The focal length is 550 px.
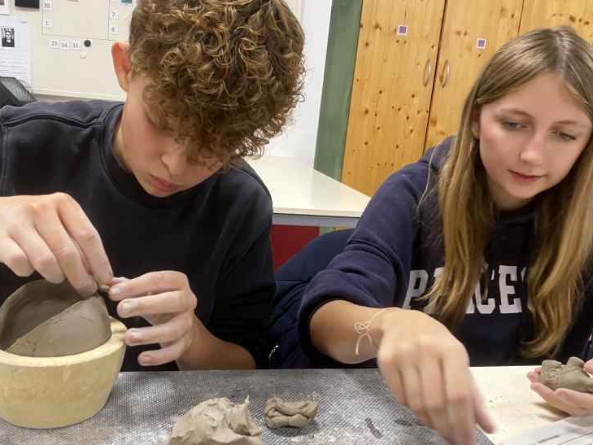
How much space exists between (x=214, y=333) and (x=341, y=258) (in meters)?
0.34

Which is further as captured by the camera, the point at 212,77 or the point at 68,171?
the point at 68,171

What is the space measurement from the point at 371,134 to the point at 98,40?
1.91 m

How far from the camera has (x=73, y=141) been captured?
3.59ft

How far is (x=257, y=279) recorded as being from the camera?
4.07 feet

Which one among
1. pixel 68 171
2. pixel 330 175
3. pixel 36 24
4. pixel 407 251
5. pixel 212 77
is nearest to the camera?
pixel 212 77

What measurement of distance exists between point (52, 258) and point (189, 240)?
1.45 feet

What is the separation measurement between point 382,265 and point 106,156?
2.05 feet

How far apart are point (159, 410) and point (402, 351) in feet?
1.29

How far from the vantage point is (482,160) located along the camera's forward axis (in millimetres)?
1357

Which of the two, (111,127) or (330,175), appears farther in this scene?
(330,175)

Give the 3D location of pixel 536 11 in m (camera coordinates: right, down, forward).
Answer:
(1.73, -1.52, 4.11)

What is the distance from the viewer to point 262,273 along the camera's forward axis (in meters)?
1.25

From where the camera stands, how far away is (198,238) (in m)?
1.18

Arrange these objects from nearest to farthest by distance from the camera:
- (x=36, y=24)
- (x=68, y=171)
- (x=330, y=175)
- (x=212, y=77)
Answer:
1. (x=212, y=77)
2. (x=68, y=171)
3. (x=36, y=24)
4. (x=330, y=175)

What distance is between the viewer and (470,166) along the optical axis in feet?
4.44

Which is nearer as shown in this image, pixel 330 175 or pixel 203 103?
pixel 203 103

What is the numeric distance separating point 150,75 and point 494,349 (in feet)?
3.46

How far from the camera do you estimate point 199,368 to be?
1096 mm

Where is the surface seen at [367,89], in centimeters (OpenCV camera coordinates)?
(48, -91, 380)

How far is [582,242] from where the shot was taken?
135 centimetres

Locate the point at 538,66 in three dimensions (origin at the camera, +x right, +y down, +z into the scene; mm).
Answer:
(526, -341, 1242)

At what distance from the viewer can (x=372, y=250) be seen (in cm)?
122
